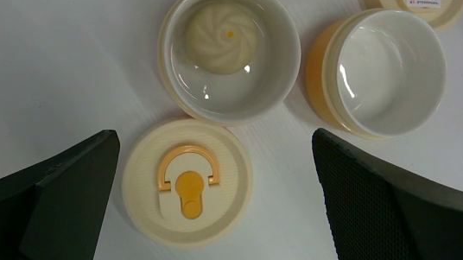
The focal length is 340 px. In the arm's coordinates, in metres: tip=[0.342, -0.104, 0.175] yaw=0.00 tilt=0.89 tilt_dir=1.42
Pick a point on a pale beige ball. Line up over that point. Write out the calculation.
Pale beige ball: at (221, 39)
Going straight down, the gripper lands at: (183, 117)
Gap right in the image ≈ 0.026 m
Gap up in the image ≈ 0.062 m
Image right, in the arm's axes = (cos(yaw), sin(yaw)) = (cos(0.00), sin(0.00)) = (1.000, 0.000)
Image up, in the arm's axes = (-sin(yaw), cos(yaw)) = (0.000, 1.000)
Move = gap right × image right + gap up × image up = 0.026 × (1.000, 0.000) + 0.062 × (0.000, 1.000) = (0.026, 0.062) m
Goal = tip + move = (0.342, -0.104) + (0.026, 0.062) = (0.368, -0.042) m
Length of the move = √(0.026² + 0.062²) = 0.067 m
Already lined up (within 0.02 m)? 0.067 ≥ 0.02, so no
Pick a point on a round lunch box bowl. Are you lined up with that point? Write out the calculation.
Round lunch box bowl: at (275, 72)
Going straight down, the gripper lands at: (183, 117)
Gap right in the image ≈ 0.076 m
Gap up in the image ≈ 0.038 m
Image right, in the arm's axes = (cos(yaw), sin(yaw)) = (cos(0.00), sin(0.00)) = (1.000, 0.000)
Image up, in the arm's axes = (-sin(yaw), cos(yaw)) = (0.000, 1.000)
Move = gap right × image right + gap up × image up = 0.076 × (1.000, 0.000) + 0.038 × (0.000, 1.000) = (0.076, 0.038) m
Goal = tip + move = (0.342, -0.104) + (0.076, 0.038) = (0.418, -0.066) m
Length of the move = √(0.076² + 0.038²) = 0.085 m
Lined up (within 0.02 m)? 0.085 ≥ 0.02, so no
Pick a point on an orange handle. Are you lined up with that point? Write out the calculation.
Orange handle: at (162, 170)
Going straight down, the gripper lands at: (183, 117)
Gap right in the image ≈ -0.018 m
Gap up in the image ≈ -0.045 m
Image right, in the arm's axes = (cos(yaw), sin(yaw)) = (cos(0.00), sin(0.00)) = (1.000, 0.000)
Image up, in the arm's axes = (-sin(yaw), cos(yaw)) = (0.000, 1.000)
Move = gap right × image right + gap up × image up = -0.018 × (1.000, 0.000) + (-0.045) × (0.000, 1.000) = (-0.018, -0.045) m
Goal = tip + move = (0.342, -0.104) + (-0.018, -0.045) = (0.324, -0.149) m
Length of the move = √((-0.018)² + (-0.045)²) = 0.048 m
Lined up (within 0.02 m)? 0.048 ≥ 0.02, so no
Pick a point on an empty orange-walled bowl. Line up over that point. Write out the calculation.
Empty orange-walled bowl: at (322, 90)
Going straight down, the gripper lands at: (183, 117)
Gap right in the image ≈ 0.117 m
Gap up in the image ≈ 0.023 m
Image right, in the arm's axes = (cos(yaw), sin(yaw)) = (cos(0.00), sin(0.00)) = (1.000, 0.000)
Image up, in the arm's axes = (-sin(yaw), cos(yaw)) = (0.000, 1.000)
Move = gap right × image right + gap up × image up = 0.117 × (1.000, 0.000) + 0.023 × (0.000, 1.000) = (0.117, 0.023) m
Goal = tip + move = (0.342, -0.104) + (0.117, 0.023) = (0.459, -0.081) m
Length of the move = √(0.117² + 0.023²) = 0.119 m
Already lined up (within 0.02 m)? 0.119 ≥ 0.02, so no
